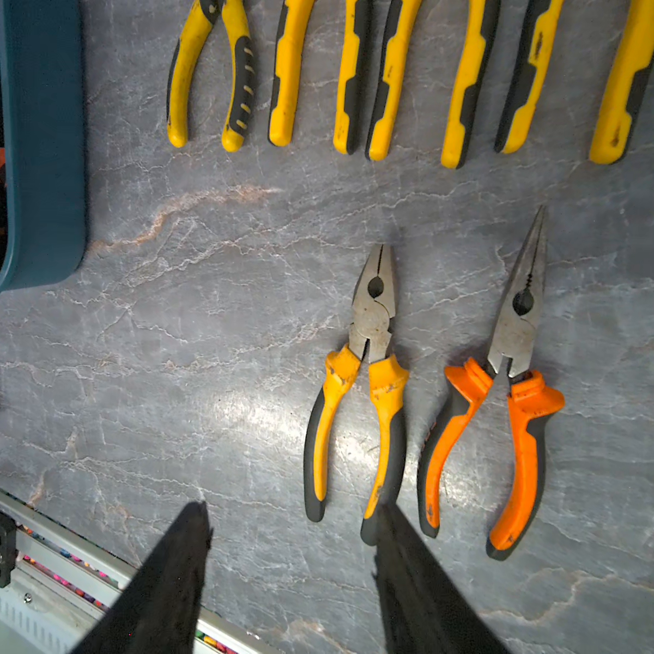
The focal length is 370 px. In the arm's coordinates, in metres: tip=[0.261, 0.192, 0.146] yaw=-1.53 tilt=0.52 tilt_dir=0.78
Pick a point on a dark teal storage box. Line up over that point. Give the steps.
Dark teal storage box: pixel (27, 32)
Going straight down, the gripper lands at: (369, 388)
Gap right in the picture ~ -0.211 m
Gap up in the picture ~ 0.204 m
Picture right, in the arm's axes = (cos(yaw), sin(yaw)) = (cos(-1.53), sin(-1.53)) = (0.041, -0.999)
Picture up, in the arm's axes = (-sin(yaw), cos(yaw)) = (0.999, 0.041)
Move = gap right * picture right + gap up * picture up = -0.211 * (0.041, -0.999) + 0.204 * (0.999, 0.041) = (0.195, 0.219) m
Goal = tip + move = (0.261, 0.192) + (0.195, 0.219) = (0.456, 0.411) m
Distance to move = sqrt(0.195**2 + 0.219**2) = 0.293 m
Lined up already (within 0.02 m)? 0.293 >= 0.02, so no
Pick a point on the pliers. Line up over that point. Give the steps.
Pliers: pixel (369, 348)
Going straight down, the gripper lands at: (369, 388)
Gap right in the picture ~ 0.002 m
Gap up in the picture ~ 0.025 m
Picture right, in the arm's axes = (cos(yaw), sin(yaw)) = (cos(-1.53), sin(-1.53)) = (0.041, -0.999)
Picture up, in the arm's axes = (-sin(yaw), cos(yaw)) = (0.999, 0.041)
Move = gap right * picture right + gap up * picture up = 0.002 * (0.041, -0.999) + 0.025 * (0.999, 0.041) = (0.025, -0.001) m
Goal = tip + move = (0.261, 0.192) + (0.025, -0.001) = (0.286, 0.191) m
Distance to move = sqrt(0.025**2 + (-0.001)**2) = 0.025 m
Lined up already (within 0.02 m)? 0.025 >= 0.02, so no
